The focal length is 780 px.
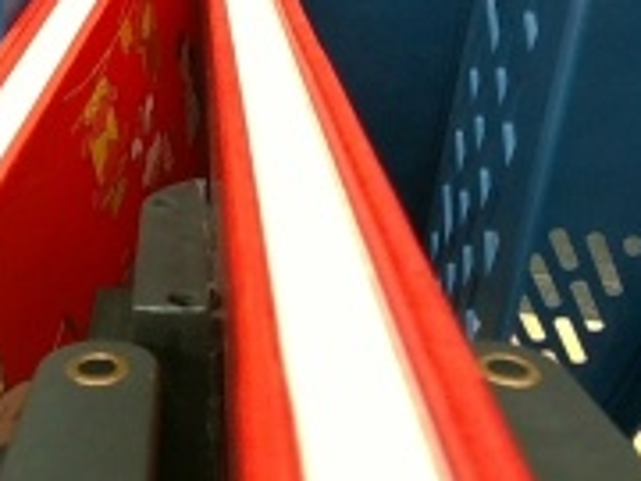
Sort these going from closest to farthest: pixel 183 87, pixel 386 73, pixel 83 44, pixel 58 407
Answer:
pixel 58 407, pixel 83 44, pixel 183 87, pixel 386 73

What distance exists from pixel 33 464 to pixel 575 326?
0.248 m

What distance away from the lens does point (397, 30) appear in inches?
7.98

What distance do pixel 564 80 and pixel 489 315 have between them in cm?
3.9

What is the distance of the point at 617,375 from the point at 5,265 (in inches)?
10.03

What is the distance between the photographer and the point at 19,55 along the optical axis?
0.361 feet

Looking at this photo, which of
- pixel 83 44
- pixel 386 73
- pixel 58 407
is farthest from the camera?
pixel 386 73

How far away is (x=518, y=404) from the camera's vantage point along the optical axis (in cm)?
7.2

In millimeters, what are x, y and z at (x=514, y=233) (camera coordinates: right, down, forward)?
(29, -1, 125)

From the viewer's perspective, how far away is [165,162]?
161mm

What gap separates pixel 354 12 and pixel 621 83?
7.1cm

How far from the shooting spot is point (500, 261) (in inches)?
5.24

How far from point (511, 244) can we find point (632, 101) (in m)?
0.111

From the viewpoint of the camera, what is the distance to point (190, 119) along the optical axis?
0.589 ft

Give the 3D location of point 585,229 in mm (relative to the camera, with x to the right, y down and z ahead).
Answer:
(78, -4, 250)

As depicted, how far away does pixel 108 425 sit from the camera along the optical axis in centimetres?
6.3

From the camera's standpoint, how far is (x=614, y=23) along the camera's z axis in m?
0.199

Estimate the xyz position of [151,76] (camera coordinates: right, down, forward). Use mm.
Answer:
(-33, -32, 146)

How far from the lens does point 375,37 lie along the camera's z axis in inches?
8.07

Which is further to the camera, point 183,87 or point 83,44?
point 183,87

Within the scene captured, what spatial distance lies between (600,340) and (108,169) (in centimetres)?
21.0

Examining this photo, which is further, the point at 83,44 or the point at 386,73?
the point at 386,73
